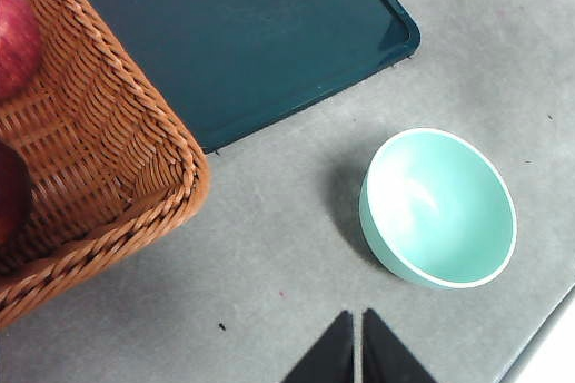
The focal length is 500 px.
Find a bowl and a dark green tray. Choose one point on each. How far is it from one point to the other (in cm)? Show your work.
Bowl: at (437, 213), depth ~ 42.0 cm
Dark green tray: at (255, 27), depth ~ 41.4 cm
Gap in the image plane ~ 21.4 cm
Depth gap = 42.0 - 41.4 = 0.6 cm
Distance = sqrt(gap in the image plane**2 + depth gap**2) = sqrt(21.4**2 + 0.6**2) = 21.4 cm
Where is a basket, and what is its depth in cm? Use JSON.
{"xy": [119, 169], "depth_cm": 31.2}
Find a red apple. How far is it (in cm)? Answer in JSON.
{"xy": [18, 38], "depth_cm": 26.5}
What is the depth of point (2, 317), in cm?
22.2
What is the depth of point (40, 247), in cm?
28.4
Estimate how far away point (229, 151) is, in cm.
36.4
